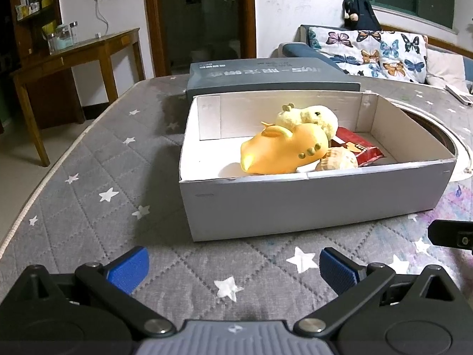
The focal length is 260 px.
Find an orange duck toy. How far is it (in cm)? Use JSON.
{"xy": [278, 150], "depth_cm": 25.8}
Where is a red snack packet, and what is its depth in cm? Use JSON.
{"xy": [366, 153], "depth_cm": 28.5}
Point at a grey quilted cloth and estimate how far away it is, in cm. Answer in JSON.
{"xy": [77, 227], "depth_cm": 24.6}
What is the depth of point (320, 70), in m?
0.418
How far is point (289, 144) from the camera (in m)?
0.255
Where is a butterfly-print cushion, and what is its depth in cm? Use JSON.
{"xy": [376, 54], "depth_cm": 167.9}
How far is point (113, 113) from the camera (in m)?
0.492
